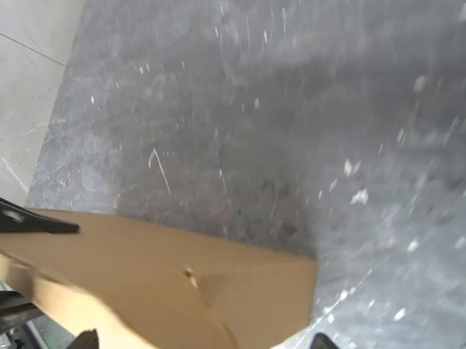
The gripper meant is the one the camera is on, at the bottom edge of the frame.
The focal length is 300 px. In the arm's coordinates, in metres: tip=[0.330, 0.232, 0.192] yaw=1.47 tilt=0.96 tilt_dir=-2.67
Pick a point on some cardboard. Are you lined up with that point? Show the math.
Cardboard: at (187, 301)
Where the gripper would land, going straight down: (207, 344)
Error right in the image ≈ -0.016 m
Error up in the image ≈ 0.010 m
Image right, in the arm's axes = (cos(yaw), sin(yaw)) = (cos(1.47), sin(1.47)) = (0.101, 0.995)
Image up, in the arm's axes = (-sin(yaw), cos(yaw)) = (-0.995, 0.101)
Move = error right × image right + error up × image up = -0.016 × (0.101, 0.995) + 0.010 × (-0.995, 0.101) = (-0.012, -0.015) m
New position = tip + move = (0.330, 0.232) + (-0.012, -0.015) = (0.318, 0.217) m
Length of the move = √((-0.012)² + (-0.015)²) = 0.019 m
Lined up (within 0.02 m)? 0.019 < 0.02, so yes
